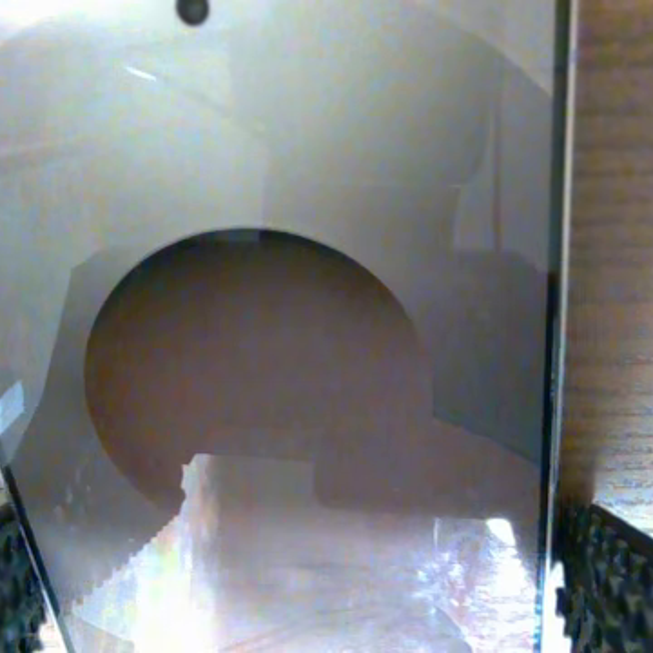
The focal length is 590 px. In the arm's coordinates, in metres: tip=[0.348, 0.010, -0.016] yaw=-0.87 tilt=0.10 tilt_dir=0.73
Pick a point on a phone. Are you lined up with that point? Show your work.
Phone: pixel (233, 187)
Spot straight below the gripper: (314, 535)
Offset right in the picture ≈ -0.010 m
Offset up in the picture ≈ 0.056 m
Picture right, in the arm's axes = (cos(yaw), sin(yaw)) = (cos(-0.87), sin(-0.87)) = (0.645, -0.764)
Picture up, in the arm's axes = (-sin(yaw), cos(yaw)) = (0.764, 0.645)
Move = offset right × picture right + offset up × picture up = -0.010 × (0.645, -0.764) + 0.056 × (0.764, 0.645) = (0.036, 0.044) m
Goal = tip + move = (0.348, 0.010) + (0.036, 0.044) = (0.384, 0.054) m
Length of the move = √(0.036² + 0.044²) = 0.057 m
Lined up (within 0.02 m)? 0.057 ≥ 0.02, so no
